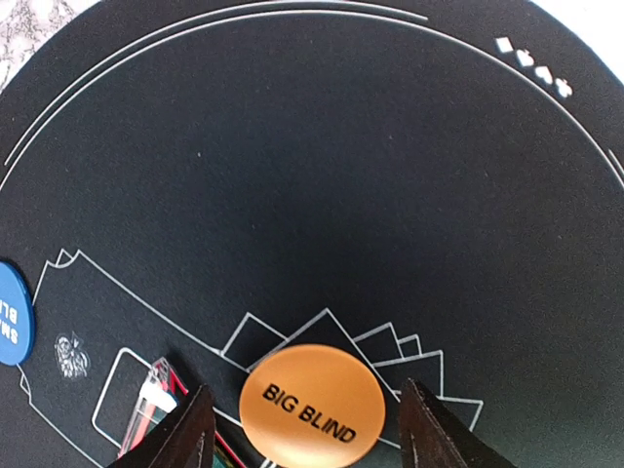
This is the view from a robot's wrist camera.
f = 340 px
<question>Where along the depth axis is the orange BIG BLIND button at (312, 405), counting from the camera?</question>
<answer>Roughly 10.1 cm.</answer>
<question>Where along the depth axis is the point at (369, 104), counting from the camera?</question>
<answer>Roughly 11.0 cm.</answer>
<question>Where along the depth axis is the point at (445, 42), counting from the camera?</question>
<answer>Roughly 11.0 cm.</answer>
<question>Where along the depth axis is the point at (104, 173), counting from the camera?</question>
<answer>Roughly 11.3 cm.</answer>
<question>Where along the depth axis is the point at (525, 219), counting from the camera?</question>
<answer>Roughly 10.4 cm.</answer>
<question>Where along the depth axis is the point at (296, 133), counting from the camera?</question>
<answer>Roughly 11.0 cm.</answer>
